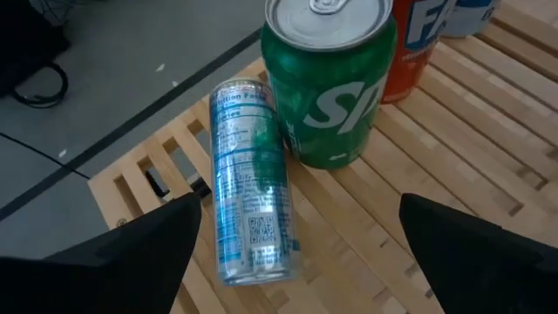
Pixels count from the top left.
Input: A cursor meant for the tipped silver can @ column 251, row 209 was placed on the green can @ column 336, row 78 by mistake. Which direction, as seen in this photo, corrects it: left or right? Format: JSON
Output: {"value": "left"}
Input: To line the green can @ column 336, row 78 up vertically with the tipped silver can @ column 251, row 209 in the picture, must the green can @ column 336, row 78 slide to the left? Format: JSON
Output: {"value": "yes"}
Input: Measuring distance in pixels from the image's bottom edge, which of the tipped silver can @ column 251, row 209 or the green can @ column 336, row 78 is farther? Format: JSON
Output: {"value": "the green can"}
